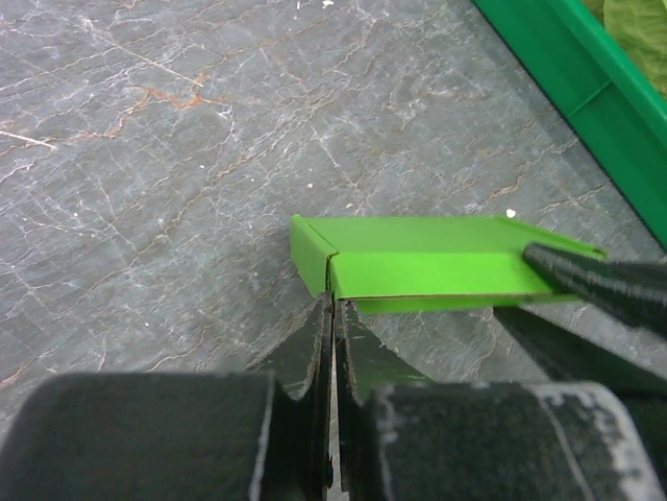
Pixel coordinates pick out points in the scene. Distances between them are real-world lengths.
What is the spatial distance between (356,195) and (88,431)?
22.6cm

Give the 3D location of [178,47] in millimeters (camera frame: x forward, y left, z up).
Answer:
(257, 102, 129)

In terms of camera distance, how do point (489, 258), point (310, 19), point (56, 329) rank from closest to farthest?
point (489, 258), point (56, 329), point (310, 19)

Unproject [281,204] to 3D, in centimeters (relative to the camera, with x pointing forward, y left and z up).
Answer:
(23.7, 3.4, 2.7)

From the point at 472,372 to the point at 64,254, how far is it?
0.731 feet

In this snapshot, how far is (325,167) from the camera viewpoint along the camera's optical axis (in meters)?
0.252

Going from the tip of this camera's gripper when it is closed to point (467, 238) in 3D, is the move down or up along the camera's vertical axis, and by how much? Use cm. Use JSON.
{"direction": "up", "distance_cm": 2.5}

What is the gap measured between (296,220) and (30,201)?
135 mm

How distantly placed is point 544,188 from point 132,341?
276mm

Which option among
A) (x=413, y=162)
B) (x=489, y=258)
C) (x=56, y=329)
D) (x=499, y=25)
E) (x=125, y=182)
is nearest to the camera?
(x=489, y=258)

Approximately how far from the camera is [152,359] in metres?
0.193

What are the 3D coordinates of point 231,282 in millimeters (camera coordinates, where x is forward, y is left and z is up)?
(214, 57, -16)

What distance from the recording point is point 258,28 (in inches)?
10.93

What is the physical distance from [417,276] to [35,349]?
173mm

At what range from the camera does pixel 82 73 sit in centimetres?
23.5

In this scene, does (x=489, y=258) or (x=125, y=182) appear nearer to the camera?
(x=489, y=258)

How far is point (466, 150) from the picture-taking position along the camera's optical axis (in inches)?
11.16

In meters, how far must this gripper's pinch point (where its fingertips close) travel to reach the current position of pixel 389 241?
0.042

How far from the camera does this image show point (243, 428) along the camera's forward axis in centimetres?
3.2

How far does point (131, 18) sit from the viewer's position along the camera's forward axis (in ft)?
0.842

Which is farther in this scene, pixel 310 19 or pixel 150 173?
pixel 310 19

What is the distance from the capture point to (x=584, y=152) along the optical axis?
1.017 ft

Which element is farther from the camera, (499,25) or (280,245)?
(499,25)

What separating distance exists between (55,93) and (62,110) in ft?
0.039

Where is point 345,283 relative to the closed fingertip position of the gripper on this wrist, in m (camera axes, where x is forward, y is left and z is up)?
(-0.006, -0.004, 0.008)

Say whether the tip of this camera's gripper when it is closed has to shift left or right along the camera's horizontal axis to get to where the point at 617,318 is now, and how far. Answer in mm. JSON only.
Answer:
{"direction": "right", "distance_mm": 89}

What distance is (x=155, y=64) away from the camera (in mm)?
249
